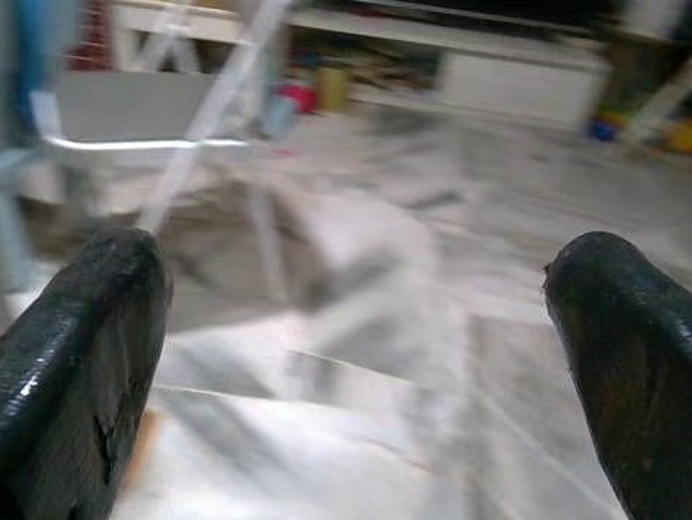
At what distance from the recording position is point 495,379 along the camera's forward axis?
45.77 inches

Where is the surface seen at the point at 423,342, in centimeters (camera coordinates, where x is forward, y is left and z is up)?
(121.3, -15.3, -16.3)

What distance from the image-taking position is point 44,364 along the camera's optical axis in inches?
2.38

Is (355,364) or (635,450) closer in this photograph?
(635,450)

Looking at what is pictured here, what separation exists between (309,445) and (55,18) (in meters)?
0.893

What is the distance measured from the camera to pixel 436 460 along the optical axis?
993mm

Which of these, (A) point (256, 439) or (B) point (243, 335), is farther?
(B) point (243, 335)

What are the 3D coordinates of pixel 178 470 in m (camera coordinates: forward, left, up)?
(0.916, 0.256, -0.322)

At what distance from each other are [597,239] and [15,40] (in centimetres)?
114.7

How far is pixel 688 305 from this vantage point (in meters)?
0.072

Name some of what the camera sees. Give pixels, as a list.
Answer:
- folding chair (189, 103)

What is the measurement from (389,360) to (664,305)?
1.102m

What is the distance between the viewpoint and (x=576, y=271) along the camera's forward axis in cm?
9.3

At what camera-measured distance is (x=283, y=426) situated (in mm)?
1002

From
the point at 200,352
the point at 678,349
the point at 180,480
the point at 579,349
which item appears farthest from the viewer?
the point at 200,352

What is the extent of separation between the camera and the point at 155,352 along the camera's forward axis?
0.094m

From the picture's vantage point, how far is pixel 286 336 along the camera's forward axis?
1171 mm

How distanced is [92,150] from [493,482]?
2.677 ft
